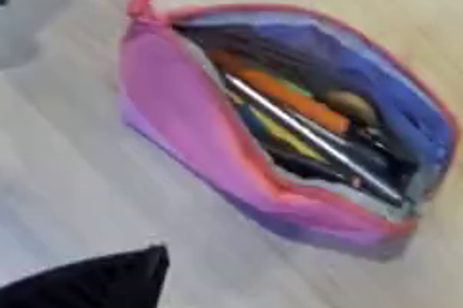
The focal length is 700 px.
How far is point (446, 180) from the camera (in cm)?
50.3
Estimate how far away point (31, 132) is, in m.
0.474
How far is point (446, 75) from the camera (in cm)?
52.5
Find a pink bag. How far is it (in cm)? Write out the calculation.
Location: (180, 111)
Edges: (120, 72), (452, 158)
Size in the image = √((452 − 120)² + (158 − 72)²) = 343 px
Physical size ≈ 22.0 cm
Depth = focal length × physical size / size in the image = 700 × 22.0 / 343 = 44.9 cm
